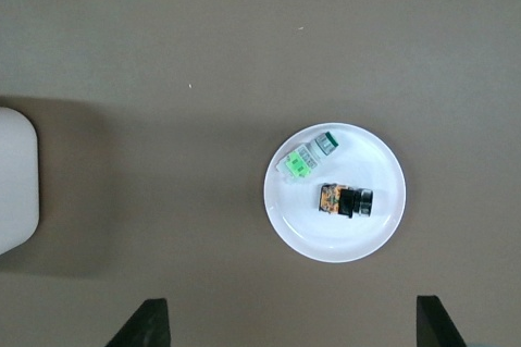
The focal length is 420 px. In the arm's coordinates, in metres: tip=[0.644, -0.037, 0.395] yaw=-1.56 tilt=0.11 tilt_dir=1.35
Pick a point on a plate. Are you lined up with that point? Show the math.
Plate: pixel (362, 163)
Spot straight below the gripper: (341, 169)
Gap right in the picture ≈ 0.028 m
Gap up in the picture ≈ 0.008 m
Picture right, in the arm's axes = (cos(yaw), sin(yaw)) = (cos(-1.56), sin(-1.56)) = (0.011, -1.000)
Picture up, in the arm's axes = (-sin(yaw), cos(yaw)) = (1.000, 0.011)
Move = gap right * picture right + gap up * picture up = 0.028 * (0.011, -1.000) + 0.008 * (1.000, 0.011) = (0.008, -0.028) m
New position = tip + move = (0.644, -0.037) + (0.008, -0.028) = (0.652, -0.065) m
Distance to move = sqrt(0.008^2 + (-0.028)^2) = 0.029 m
Lined up (within 0.02 m)? 0.029 >= 0.02, so no
